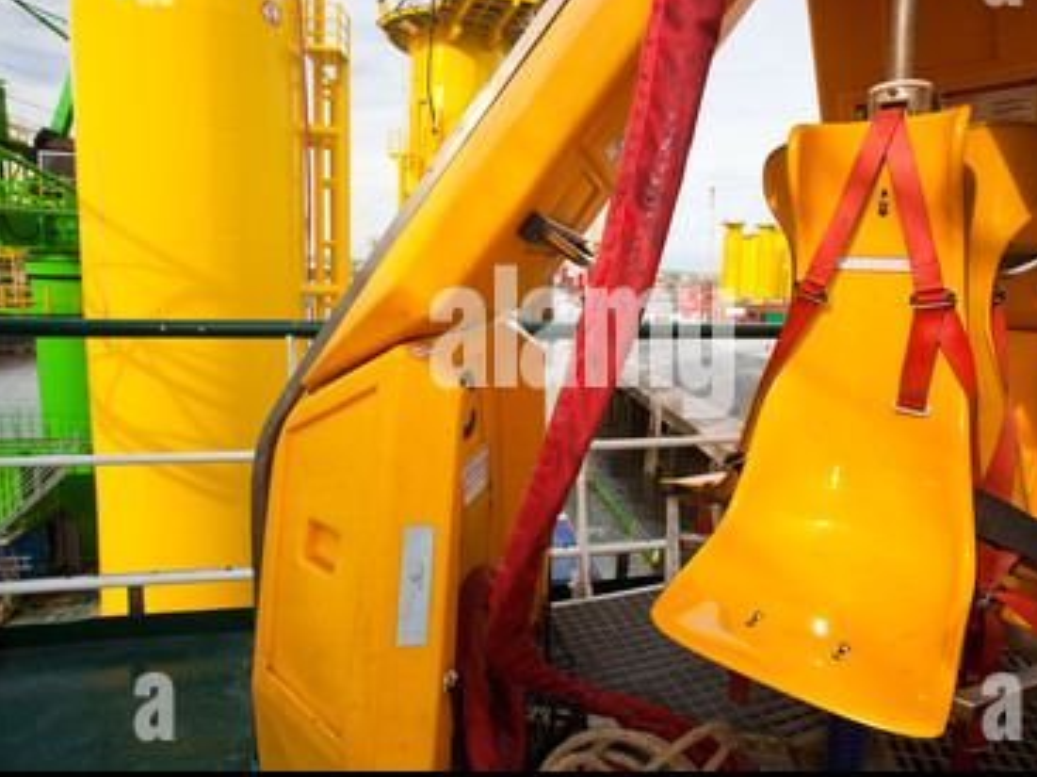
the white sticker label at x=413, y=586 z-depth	111.5 cm
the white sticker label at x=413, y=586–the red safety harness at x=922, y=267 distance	94.4 cm
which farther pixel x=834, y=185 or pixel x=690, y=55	pixel x=834, y=185
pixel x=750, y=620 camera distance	114.5 cm
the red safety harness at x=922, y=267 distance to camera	120.4 cm
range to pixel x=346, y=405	119.5 cm
